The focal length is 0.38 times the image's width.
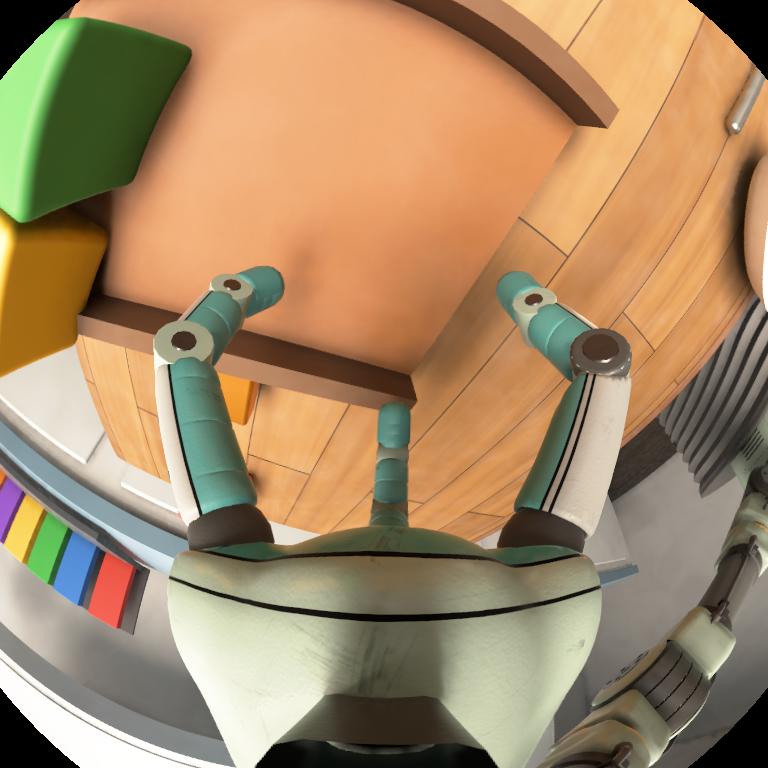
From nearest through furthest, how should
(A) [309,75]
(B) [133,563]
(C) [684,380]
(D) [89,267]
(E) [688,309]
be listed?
(A) [309,75] → (D) [89,267] → (E) [688,309] → (C) [684,380] → (B) [133,563]

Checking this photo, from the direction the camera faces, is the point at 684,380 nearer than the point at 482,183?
No

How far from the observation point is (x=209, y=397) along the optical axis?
0.198 feet

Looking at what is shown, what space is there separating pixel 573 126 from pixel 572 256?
91 millimetres

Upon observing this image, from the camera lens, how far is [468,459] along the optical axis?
1.022 feet

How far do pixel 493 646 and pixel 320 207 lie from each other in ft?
0.517

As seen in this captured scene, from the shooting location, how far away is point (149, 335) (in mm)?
127

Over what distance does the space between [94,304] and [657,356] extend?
0.470 meters

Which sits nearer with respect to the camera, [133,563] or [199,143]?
[199,143]

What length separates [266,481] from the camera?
14.13 inches

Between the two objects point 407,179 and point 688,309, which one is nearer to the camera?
point 407,179

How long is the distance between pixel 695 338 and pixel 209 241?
43.7 cm

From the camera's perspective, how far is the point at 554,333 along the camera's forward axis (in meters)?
0.076

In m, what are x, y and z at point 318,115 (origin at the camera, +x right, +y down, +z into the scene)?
(-0.029, -0.119, 0.090)

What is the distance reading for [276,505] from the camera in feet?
1.338

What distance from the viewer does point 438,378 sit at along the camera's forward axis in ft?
0.777

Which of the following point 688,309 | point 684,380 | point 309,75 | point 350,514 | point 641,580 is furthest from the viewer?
point 641,580

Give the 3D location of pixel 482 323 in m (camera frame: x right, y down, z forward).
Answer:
(0.071, -0.044, 0.202)

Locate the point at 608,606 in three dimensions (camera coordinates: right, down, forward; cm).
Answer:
(224.7, 222.7, 172.7)

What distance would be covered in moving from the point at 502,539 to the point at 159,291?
0.198m

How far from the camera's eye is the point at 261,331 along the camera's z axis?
0.168 m

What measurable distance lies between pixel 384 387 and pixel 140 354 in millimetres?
249

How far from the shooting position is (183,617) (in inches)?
1.16
